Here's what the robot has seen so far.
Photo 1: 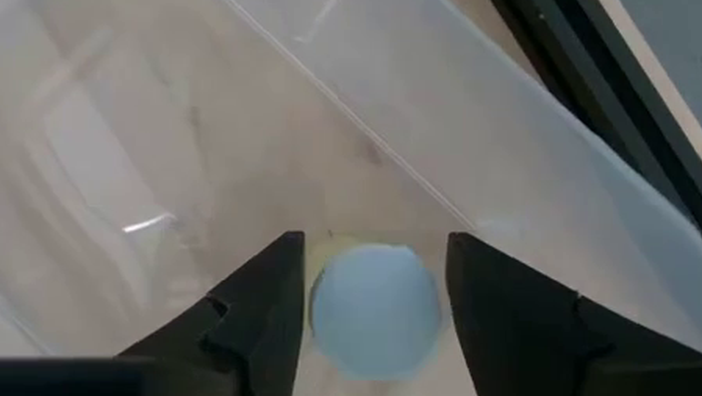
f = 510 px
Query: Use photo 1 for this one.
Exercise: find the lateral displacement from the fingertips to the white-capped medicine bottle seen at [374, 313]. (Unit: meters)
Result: 0.003 to the left
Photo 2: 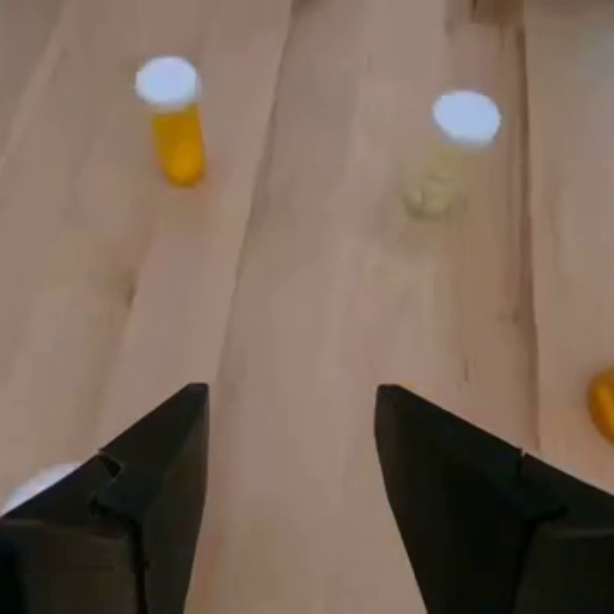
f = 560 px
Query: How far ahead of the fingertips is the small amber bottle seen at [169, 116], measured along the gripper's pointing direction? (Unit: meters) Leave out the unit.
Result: 0.157
